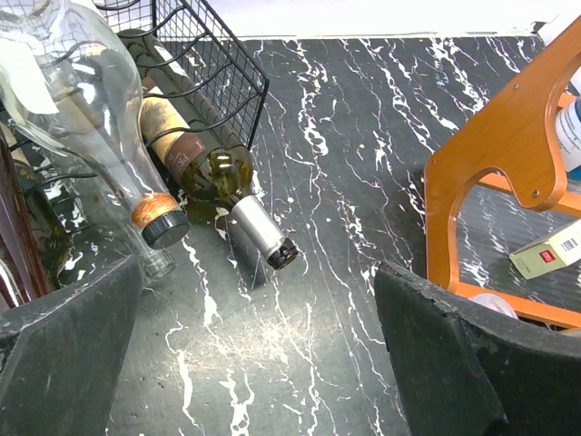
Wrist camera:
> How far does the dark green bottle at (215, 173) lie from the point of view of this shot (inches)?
14.1 in.
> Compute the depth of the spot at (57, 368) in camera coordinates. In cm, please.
8.7 cm.
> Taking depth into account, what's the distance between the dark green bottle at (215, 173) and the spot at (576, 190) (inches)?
12.6 in.
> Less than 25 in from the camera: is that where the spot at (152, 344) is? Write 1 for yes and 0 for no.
1
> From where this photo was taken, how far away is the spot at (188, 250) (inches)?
15.4 in.
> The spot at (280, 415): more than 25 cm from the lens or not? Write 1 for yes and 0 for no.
1
